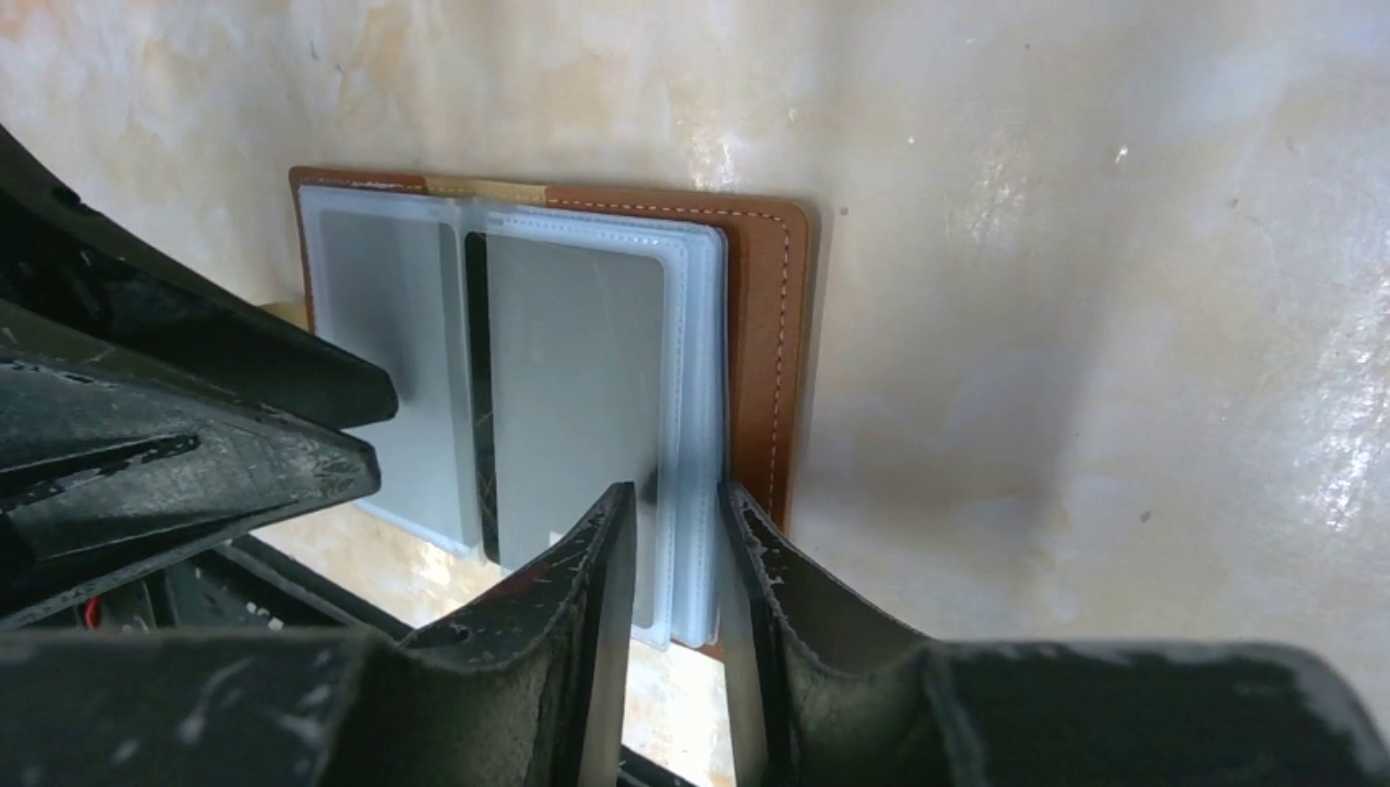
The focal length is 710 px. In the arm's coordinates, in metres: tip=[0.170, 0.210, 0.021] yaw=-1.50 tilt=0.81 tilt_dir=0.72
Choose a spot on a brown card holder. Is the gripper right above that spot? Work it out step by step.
Brown card holder: pixel (764, 225)
Going straight down, the gripper lands at: (680, 493)
Error right in the image ≈ 0.017 m
Error up in the image ≈ 0.056 m
Image right, in the arm's axes = (cos(yaw), sin(yaw)) = (cos(-1.50), sin(-1.50)) = (0.071, -0.997)
Image up, in the arm's axes = (-sin(yaw), cos(yaw)) = (0.997, 0.071)
Move = error right × image right + error up × image up = 0.017 × (0.071, -0.997) + 0.056 × (0.997, 0.071) = (0.057, -0.013) m
Target = tip + move = (0.170, 0.210) + (0.057, -0.013) = (0.227, 0.197) m
Length of the move = √(0.057² + (-0.013)²) = 0.058 m
Lined up (within 0.02 m)? 0.058 ≥ 0.02, so no
